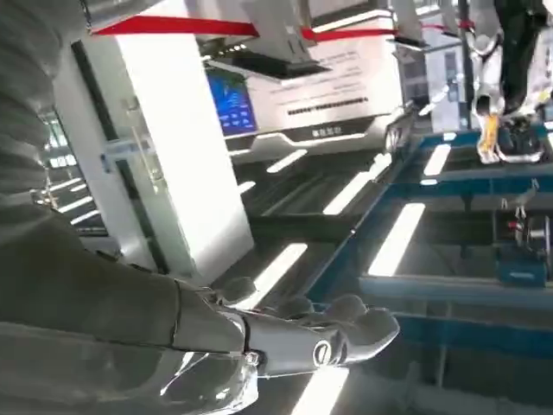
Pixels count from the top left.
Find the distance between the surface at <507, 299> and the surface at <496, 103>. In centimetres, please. 126.0 centimetres
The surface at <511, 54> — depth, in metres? 1.660 metres
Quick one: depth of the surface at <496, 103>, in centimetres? 170.0 centimetres
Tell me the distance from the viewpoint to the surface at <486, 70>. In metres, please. 1.651 metres
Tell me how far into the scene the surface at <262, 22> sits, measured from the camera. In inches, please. 53.3 inches
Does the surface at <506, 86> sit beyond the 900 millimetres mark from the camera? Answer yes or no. yes
